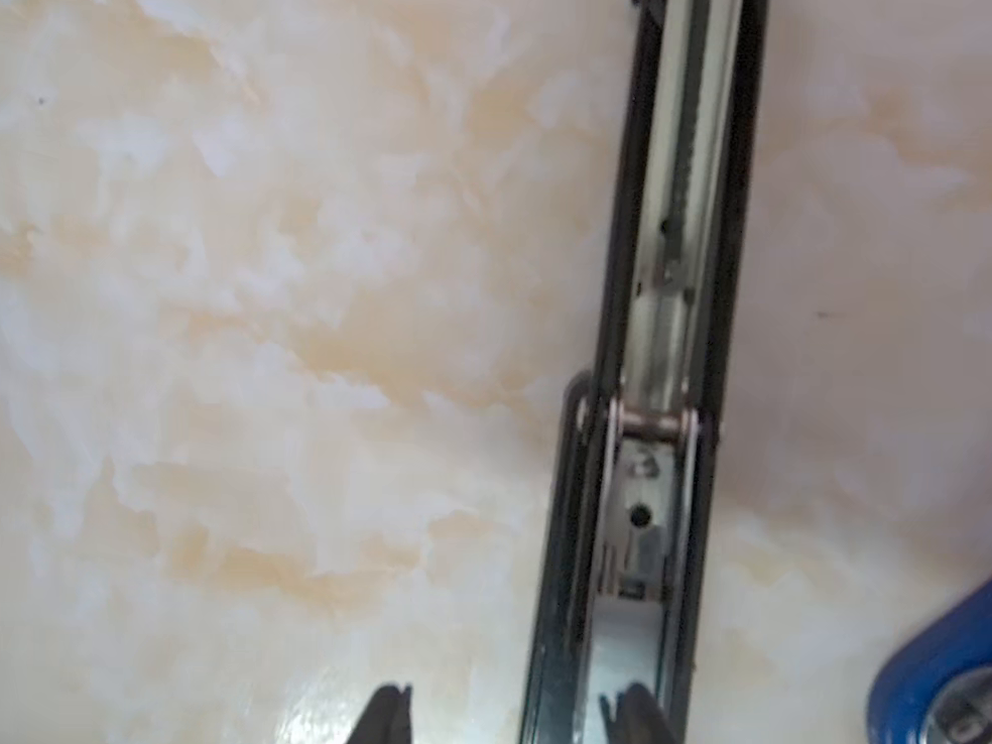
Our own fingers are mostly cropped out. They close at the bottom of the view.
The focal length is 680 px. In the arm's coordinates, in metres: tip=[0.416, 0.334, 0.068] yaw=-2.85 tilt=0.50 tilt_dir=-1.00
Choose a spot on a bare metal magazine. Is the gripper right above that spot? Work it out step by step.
Bare metal magazine: at (680, 233)
Going straight down, the gripper lands at: (535, 584)
Offset right in the picture ≈ 0.029 m
Offset up in the picture ≈ 0.069 m
Picture right, in the arm's axes = (cos(yaw), sin(yaw)) = (cos(-2.85), sin(-2.85)) = (-0.958, -0.287)
Picture up, in the arm's axes = (-sin(yaw), cos(yaw)) = (0.287, -0.958)
Move = offset right × picture right + offset up × picture up = 0.029 × (-0.958, -0.287) + 0.069 × (0.287, -0.958) = (-0.008, -0.074) m
New position = tip + move = (0.416, 0.334) + (-0.008, -0.074) = (0.408, 0.260) m
Distance to move = √((-0.008)² + (-0.074)²) = 0.074 m
Lined up (within 0.02 m)? 0.074 ≥ 0.02, so no
